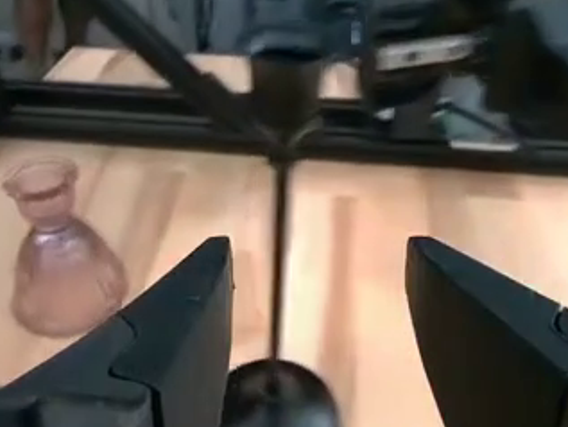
In three-dimensional space, how far apart are the surface at (506,4) and the surface at (301,384)? (Unit: centimeters) Just the number.
=> 20.2
Roughly how much farther back than the surface at (506,4) is the surface at (221,191)? (Unit: centimeters) Just the number.
=> 19.5
So how far is the surface at (221,191) from the surface at (343,296)? (Unit: centimeters) Just the number.
=> 13.3
Work out how far the surface at (126,348) is from the camera's viewpoint. (Unit: centimeters) Just the number.
=> 6.6
how about the surface at (221,307), is it farther than 6cm from the camera
=> Yes.
The surface at (60,325) — depth? (Unit: centimeters) Just the number.
=> 33.8
How much distance separates the camera from the surface at (301,384)? (Unit: centimeters) Just the number.
=> 29.8
